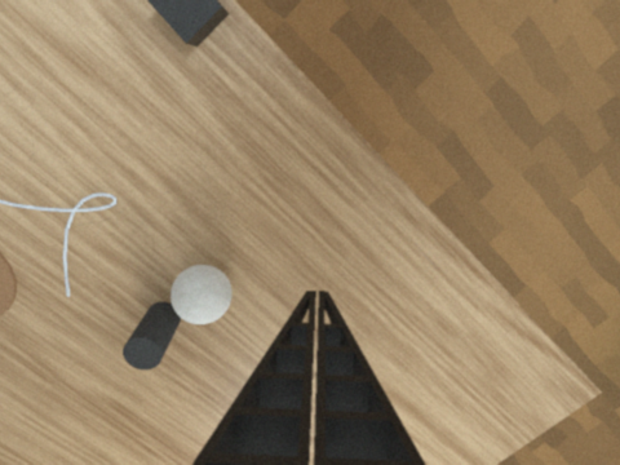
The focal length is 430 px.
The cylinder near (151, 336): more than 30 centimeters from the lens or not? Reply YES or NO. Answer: YES
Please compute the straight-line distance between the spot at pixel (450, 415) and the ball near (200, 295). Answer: Around 33 centimeters, point to point.
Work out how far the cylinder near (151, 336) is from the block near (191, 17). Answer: Straight line: 27 centimeters.
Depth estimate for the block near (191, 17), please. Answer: The block near (191, 17) sits about 32 centimeters away.
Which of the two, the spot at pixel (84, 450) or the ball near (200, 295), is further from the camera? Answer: The spot at pixel (84, 450) is the more distant one.
